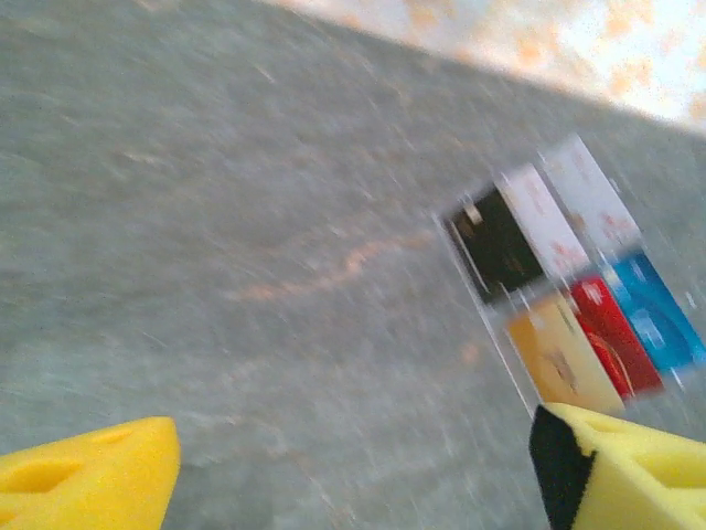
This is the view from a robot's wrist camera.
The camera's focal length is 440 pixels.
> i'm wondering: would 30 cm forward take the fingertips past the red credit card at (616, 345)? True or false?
true
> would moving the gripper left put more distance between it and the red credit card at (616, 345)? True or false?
true
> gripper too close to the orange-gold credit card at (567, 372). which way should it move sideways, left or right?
left
